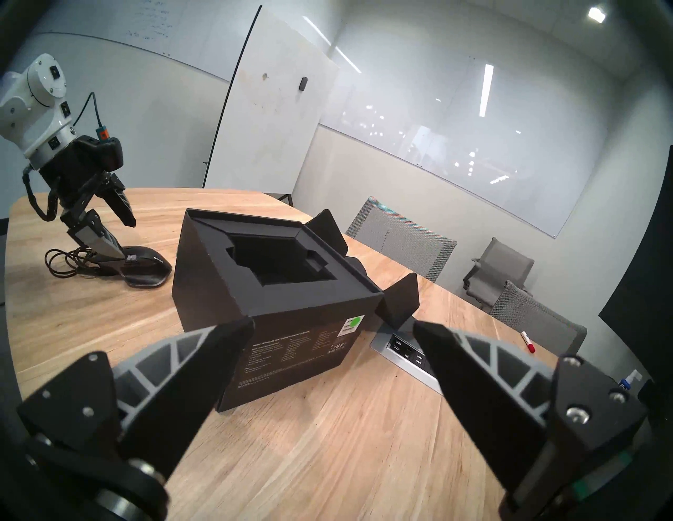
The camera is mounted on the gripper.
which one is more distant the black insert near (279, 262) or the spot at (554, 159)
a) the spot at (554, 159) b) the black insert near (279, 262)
a) the spot at (554, 159)
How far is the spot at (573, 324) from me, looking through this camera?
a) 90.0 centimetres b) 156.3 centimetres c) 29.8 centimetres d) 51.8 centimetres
a) 90.0 centimetres
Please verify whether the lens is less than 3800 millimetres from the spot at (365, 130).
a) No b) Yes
b) Yes
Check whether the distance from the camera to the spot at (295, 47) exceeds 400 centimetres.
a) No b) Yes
a) No
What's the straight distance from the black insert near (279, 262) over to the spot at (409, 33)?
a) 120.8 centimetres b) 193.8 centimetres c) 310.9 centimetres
c) 310.9 centimetres
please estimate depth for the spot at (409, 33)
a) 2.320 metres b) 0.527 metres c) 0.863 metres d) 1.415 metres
a) 2.320 metres
